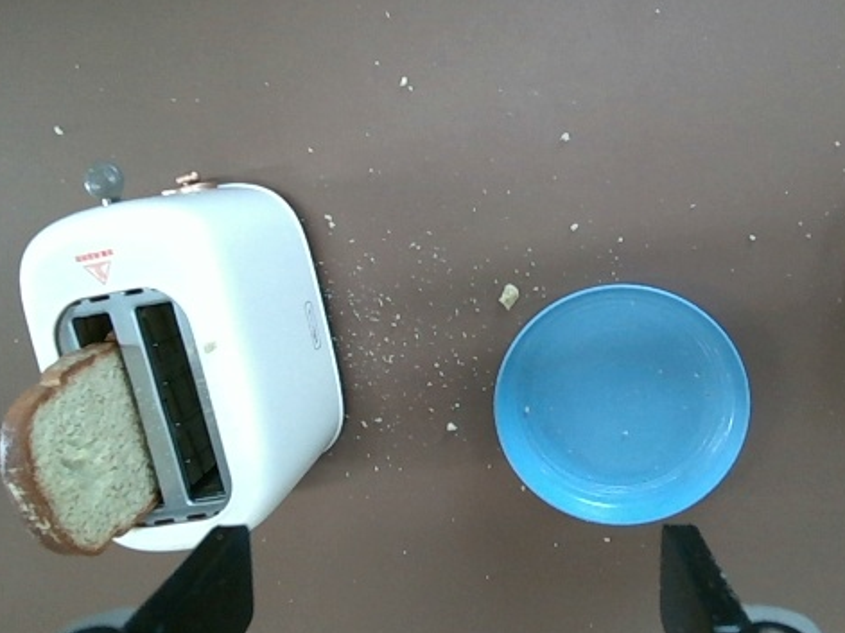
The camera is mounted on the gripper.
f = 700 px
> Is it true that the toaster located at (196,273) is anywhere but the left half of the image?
no
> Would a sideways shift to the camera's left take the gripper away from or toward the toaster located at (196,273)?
toward
